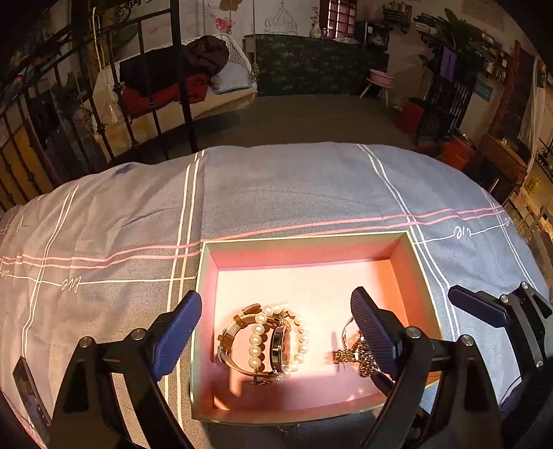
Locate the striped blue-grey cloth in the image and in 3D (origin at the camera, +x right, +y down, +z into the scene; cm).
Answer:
(277,187), at (0.1, -6.5, 29.6)

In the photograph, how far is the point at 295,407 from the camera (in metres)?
0.14

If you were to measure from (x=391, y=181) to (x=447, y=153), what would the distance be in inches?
73.23

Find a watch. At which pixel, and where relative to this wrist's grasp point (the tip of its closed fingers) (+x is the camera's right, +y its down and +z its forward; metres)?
[278, 349], offset (0.002, 0.052, 0.011)

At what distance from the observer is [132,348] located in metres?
0.06

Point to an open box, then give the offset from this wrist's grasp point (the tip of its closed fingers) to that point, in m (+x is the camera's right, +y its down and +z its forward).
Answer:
[411,266], offset (0.133, -0.002, 0.046)

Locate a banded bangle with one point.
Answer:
(230, 340)

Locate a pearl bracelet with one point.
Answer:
(258, 340)

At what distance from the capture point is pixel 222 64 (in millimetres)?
1102

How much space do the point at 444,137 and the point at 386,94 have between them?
0.99m

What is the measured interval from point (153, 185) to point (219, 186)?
0.405 feet

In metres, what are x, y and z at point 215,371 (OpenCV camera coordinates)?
(-0.055, 0.125, 0.156)

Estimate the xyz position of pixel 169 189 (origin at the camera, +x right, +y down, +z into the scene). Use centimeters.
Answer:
(-16.5, -6.7, 29.3)

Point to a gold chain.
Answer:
(349, 356)

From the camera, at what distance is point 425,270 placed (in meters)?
0.21

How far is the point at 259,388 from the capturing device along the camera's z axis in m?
0.15

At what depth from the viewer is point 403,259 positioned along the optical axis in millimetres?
191

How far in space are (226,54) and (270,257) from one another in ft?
5.50

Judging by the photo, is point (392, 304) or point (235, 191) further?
point (235, 191)

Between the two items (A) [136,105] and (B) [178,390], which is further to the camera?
(A) [136,105]

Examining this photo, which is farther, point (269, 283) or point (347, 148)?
point (347, 148)

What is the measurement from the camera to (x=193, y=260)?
0.23 metres

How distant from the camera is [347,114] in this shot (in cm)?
174.7
